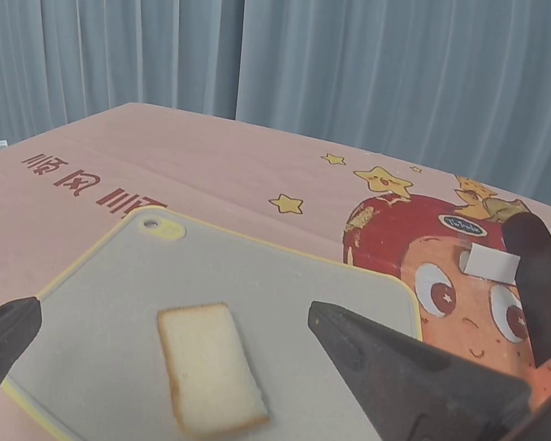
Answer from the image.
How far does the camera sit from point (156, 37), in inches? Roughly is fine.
About 36 inches
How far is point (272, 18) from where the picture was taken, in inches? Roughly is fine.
About 32 inches
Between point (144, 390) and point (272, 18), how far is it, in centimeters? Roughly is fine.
About 99 centimeters
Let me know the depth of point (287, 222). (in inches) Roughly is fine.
About 12 inches
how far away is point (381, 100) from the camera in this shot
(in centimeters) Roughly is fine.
About 88 centimeters
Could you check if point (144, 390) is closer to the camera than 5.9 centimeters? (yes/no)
No
